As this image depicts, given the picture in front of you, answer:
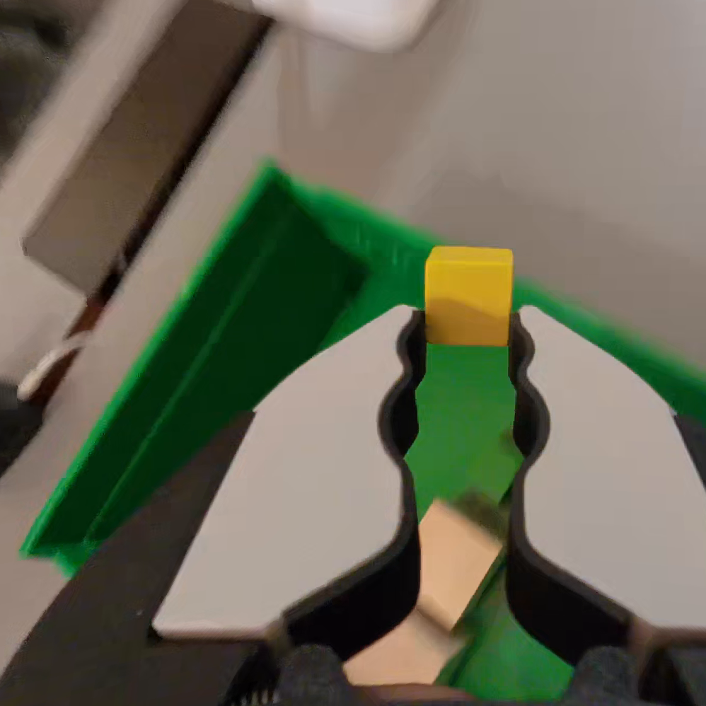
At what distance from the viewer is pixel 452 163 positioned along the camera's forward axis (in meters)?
0.356

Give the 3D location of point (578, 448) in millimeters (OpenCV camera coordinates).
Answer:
(35, 15, 81)

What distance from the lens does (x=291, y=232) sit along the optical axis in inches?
12.07

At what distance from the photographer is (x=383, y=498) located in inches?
3.13

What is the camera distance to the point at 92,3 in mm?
1838

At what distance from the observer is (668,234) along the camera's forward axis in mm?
282

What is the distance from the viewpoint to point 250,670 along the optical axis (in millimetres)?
65

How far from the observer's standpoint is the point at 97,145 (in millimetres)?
511

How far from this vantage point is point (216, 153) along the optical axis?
451mm

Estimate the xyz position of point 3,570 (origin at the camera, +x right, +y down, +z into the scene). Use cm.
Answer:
(-22.4, 14.8, 44.5)

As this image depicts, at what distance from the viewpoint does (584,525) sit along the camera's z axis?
0.069 meters
